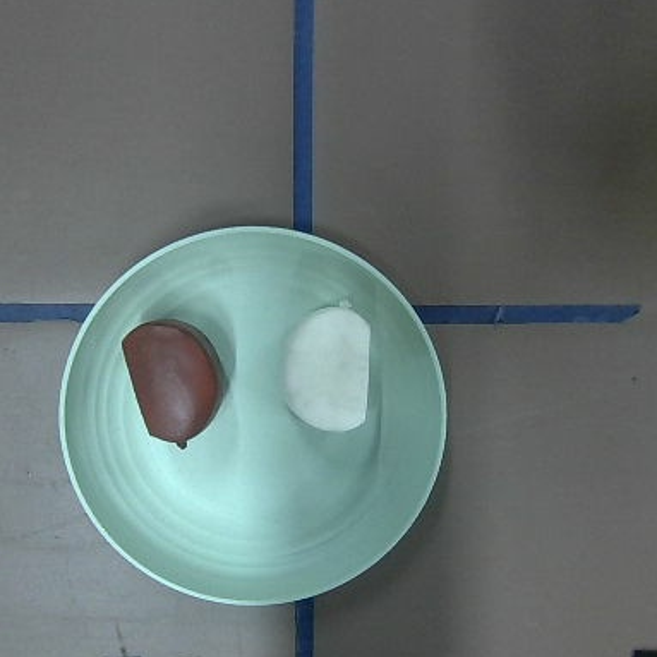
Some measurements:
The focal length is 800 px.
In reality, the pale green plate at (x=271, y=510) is 19.9 cm wide.
